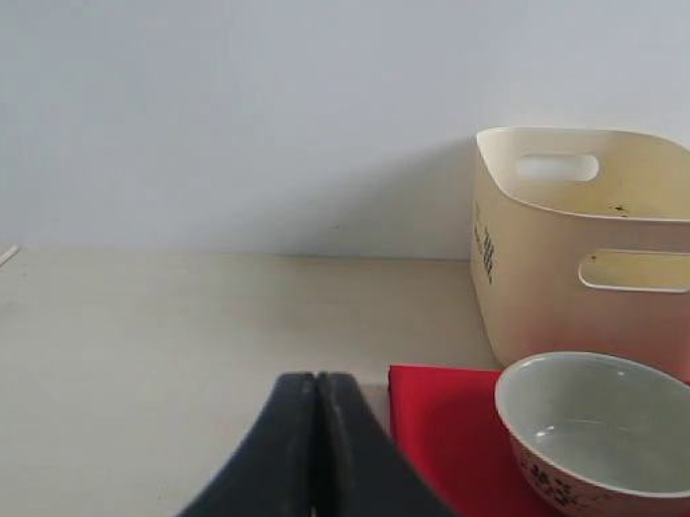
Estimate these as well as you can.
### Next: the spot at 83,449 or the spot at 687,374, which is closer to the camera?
Pretty sure it's the spot at 83,449.

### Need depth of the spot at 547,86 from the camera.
It's 0.631 meters away.

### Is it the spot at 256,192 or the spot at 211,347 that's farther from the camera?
The spot at 256,192 is the farther one.

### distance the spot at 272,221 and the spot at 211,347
They're about 0.194 meters apart.

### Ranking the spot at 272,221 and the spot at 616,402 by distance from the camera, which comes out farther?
Looks like the spot at 272,221.

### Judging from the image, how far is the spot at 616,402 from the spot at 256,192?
I'd say 0.397 meters.

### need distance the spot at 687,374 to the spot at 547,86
Roughly 0.284 meters.

